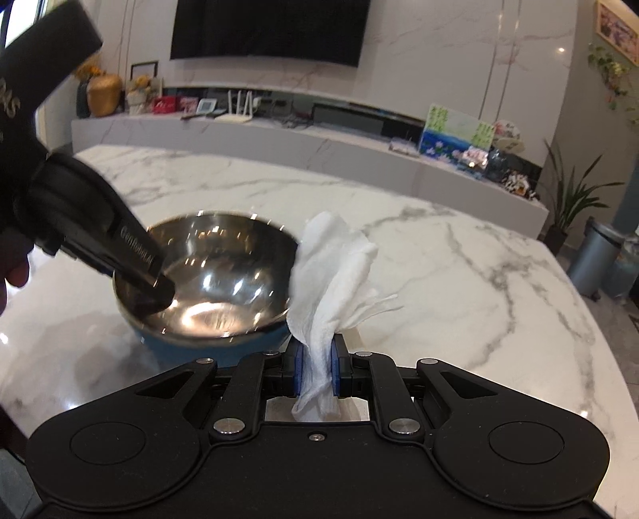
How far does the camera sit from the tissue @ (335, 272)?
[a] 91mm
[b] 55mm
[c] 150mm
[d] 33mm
c
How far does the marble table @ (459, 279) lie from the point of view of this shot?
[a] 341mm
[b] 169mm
a
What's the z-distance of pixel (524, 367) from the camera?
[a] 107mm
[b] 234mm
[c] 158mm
b
